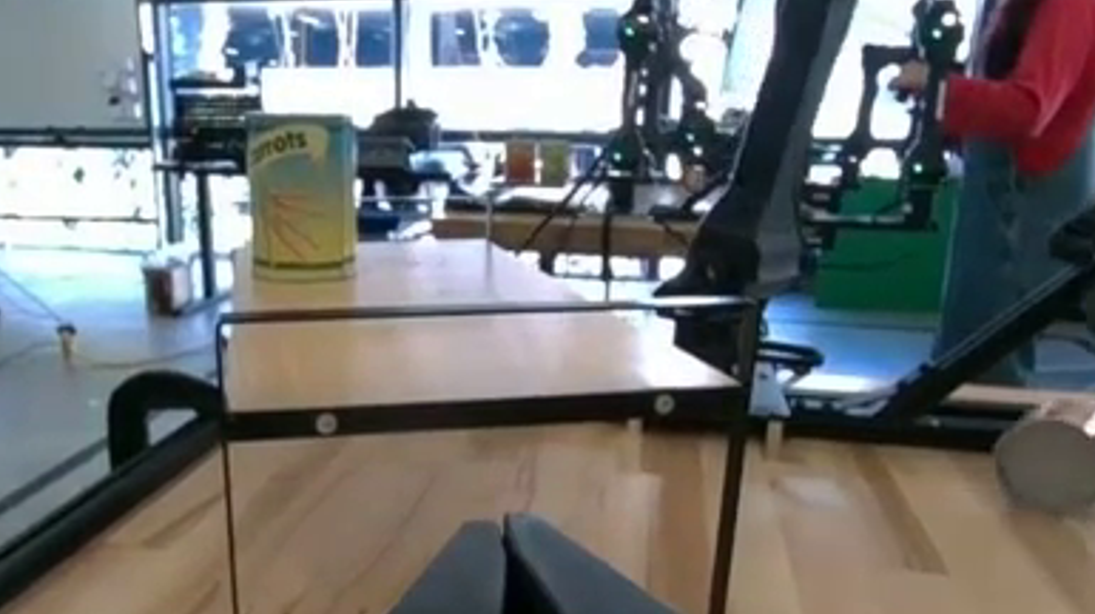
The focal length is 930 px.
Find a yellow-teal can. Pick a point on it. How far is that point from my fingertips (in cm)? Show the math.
Where the fingertips would meet: at (498, 557), depth ≈ 11.0 cm
Yellow-teal can: at (300, 146), depth ≈ 53.4 cm
Forward = object depth - fingertip depth = 53.4 - 11.0 = 42.4 cm
Right of the fingertips ≈ -7.5 cm
Down from the fingertips ≈ -16.4 cm
Straight-line distance = sqrt(forward^2 + right^2 + down^2) = sqrt(42.4^2 + (-7.5)^2 + (-16.4)^2) = 46.1 cm
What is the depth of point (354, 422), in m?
0.336
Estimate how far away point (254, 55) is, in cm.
429.6
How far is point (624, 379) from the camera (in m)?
0.370
